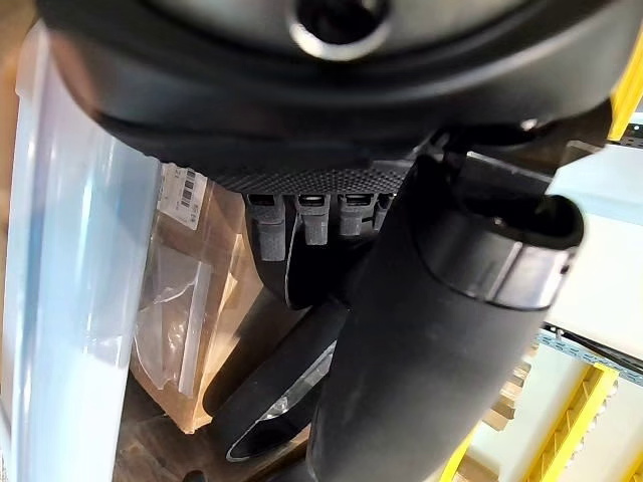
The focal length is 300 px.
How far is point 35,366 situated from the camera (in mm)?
160

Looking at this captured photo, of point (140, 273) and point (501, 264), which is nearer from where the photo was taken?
point (501, 264)

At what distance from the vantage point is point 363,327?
0.244 feet

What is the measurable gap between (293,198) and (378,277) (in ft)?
0.27

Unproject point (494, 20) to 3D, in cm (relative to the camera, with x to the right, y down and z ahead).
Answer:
(2.0, -2.9, 3.8)

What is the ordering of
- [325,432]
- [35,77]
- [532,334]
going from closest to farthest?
[532,334], [325,432], [35,77]

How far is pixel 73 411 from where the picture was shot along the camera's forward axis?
6.70 inches

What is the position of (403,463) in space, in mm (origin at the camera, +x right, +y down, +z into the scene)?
(18, 55, 81)

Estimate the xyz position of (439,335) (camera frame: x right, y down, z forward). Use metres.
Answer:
(0.022, 0.017, 0.065)

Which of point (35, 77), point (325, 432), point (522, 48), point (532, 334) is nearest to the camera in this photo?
point (522, 48)

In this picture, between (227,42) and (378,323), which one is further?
(378,323)

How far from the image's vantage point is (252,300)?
25.4 centimetres

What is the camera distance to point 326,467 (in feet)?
0.30

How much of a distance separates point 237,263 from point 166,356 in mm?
138

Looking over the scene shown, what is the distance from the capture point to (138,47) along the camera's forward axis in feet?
0.14

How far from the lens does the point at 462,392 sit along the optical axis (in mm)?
70

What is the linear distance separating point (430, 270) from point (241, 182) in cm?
5.8

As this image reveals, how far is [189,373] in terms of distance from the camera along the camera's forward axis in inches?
11.01

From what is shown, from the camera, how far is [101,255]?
0.15m

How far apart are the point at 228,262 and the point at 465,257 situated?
0.22 metres

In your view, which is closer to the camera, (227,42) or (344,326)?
(227,42)

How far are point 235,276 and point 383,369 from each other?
19.9 cm
